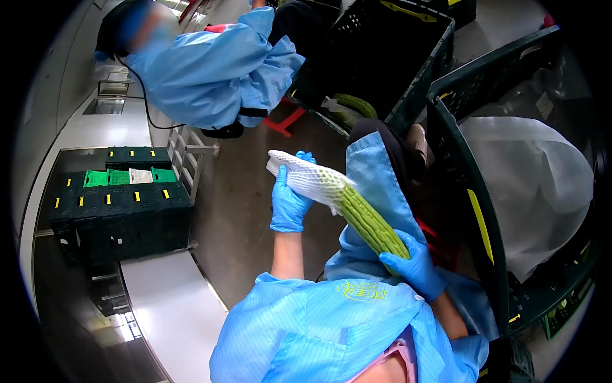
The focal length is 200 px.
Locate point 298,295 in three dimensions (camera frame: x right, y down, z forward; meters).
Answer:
(-0.015, 0.127, 0.223)

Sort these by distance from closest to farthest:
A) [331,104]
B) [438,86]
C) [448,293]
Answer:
[438,86]
[448,293]
[331,104]

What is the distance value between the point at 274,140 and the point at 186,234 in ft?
4.628

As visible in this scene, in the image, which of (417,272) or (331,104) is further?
(331,104)

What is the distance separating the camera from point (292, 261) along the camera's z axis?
15.53 inches

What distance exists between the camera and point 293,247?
1.319ft

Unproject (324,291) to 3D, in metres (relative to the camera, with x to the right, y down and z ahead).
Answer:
(0.019, 0.134, 0.247)

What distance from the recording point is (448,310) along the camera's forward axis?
0.855 ft

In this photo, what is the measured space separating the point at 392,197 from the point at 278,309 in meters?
0.277

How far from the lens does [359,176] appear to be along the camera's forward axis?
0.375 meters

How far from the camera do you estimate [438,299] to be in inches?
10.70

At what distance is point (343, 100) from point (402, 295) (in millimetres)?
783

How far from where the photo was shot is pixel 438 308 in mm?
267

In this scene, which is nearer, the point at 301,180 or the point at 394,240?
the point at 394,240

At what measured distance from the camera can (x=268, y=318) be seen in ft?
0.632

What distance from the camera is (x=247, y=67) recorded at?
50.1 cm

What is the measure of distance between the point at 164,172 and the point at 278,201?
7.035 feet

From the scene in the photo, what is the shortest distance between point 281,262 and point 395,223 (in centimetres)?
24.5

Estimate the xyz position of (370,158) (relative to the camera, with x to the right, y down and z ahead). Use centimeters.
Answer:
(11.4, -6.7, 35.9)

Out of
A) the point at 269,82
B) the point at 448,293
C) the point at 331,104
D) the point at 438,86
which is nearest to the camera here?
the point at 438,86

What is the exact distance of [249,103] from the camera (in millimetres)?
603

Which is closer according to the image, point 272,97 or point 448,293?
point 448,293

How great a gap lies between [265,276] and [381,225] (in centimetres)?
26.6
